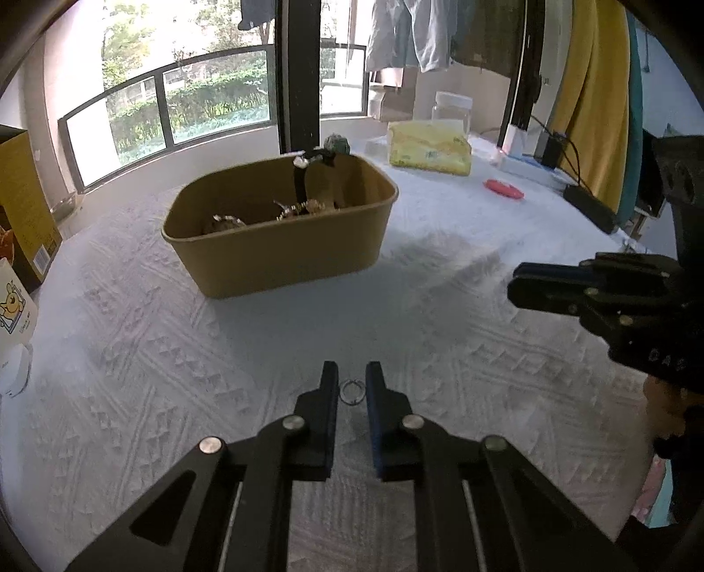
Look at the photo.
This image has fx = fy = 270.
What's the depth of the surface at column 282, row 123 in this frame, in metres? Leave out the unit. 0.466
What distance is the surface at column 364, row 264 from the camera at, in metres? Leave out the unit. 0.195
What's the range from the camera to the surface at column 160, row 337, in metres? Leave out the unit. 0.151
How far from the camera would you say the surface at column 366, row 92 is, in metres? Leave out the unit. 1.682
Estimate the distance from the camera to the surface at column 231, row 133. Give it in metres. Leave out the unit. 1.423
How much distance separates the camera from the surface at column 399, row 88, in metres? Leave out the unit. 1.593
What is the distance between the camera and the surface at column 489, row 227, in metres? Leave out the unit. 0.246
